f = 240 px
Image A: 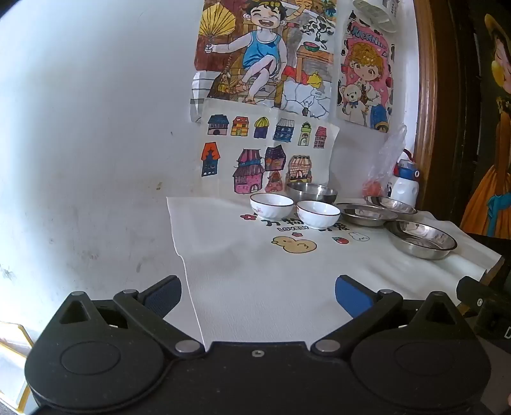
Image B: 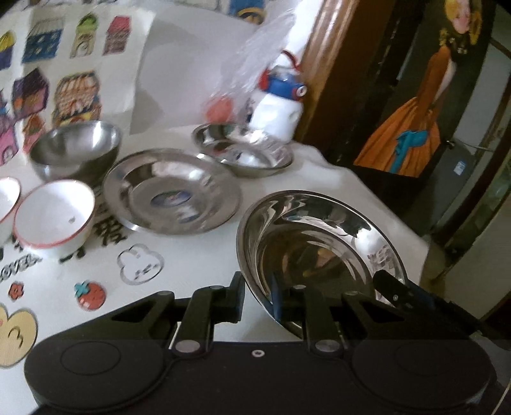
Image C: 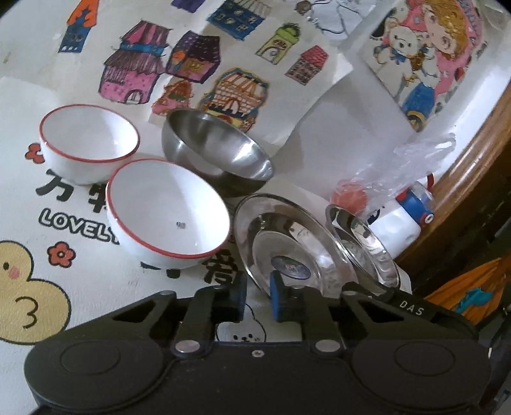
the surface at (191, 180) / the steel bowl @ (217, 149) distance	88mm
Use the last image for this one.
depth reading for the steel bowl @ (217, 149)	257mm
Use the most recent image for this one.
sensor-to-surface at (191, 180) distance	183mm
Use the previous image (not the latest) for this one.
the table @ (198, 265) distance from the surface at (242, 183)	153mm
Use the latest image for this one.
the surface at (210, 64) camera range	246mm
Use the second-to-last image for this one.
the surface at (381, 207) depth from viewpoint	410mm
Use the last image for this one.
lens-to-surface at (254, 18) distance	213mm
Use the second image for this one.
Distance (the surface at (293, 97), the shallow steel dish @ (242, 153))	161mm
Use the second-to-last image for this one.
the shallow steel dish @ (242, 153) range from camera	380mm
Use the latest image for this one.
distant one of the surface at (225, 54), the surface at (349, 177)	the surface at (349, 177)
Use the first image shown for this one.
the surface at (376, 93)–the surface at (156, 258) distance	842mm
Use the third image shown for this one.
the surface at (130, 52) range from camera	204mm
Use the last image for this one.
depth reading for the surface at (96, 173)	139mm
